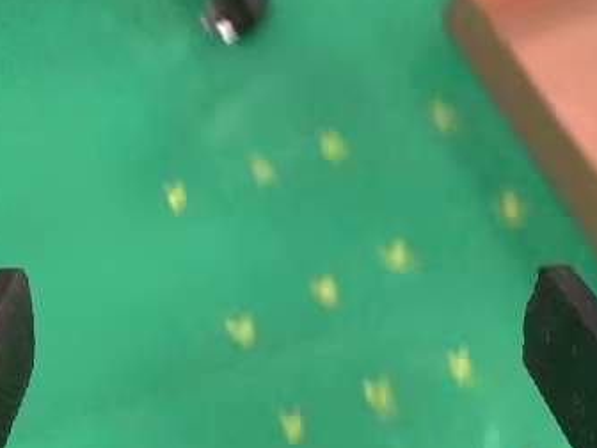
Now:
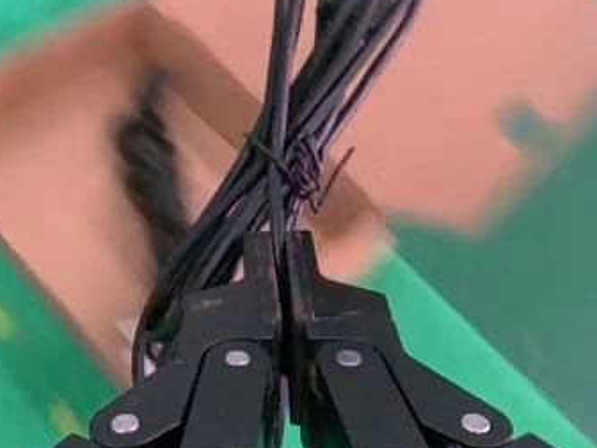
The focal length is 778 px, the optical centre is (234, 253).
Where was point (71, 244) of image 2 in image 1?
[595, 147]
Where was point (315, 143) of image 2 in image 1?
moved
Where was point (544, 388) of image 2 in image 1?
out of view
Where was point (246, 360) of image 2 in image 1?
on the gripper
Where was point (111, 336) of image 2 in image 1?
out of view
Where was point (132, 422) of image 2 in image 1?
on the gripper
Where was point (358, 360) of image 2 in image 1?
on the gripper
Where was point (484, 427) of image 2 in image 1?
on the gripper
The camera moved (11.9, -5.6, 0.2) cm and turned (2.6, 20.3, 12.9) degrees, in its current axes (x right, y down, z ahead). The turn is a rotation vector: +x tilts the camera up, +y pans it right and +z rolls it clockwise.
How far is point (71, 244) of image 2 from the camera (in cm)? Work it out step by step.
Match in image 1: (595, 147)
Lens distortion: small
Corrected for the turn = (595, 147) rotated by (-2.6, -20.3, -12.9) degrees = (272, 149)
Parallax in x = 272 - 71 = 201 px
Pixels from centre = 272 - 234 = 38 px
Depth = (focal length * move right - pixels from centre * move ahead) / parallax = (778 * 11.9 - 38 * 0.2) / 201 = (9258.2 - 7.6) / 201 = 9250.6 / 201 = 46.0 cm
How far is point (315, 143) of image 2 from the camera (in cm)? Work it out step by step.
Match in image 1: it moved, so can't triangulate
Depth by eye: about 16.4 cm
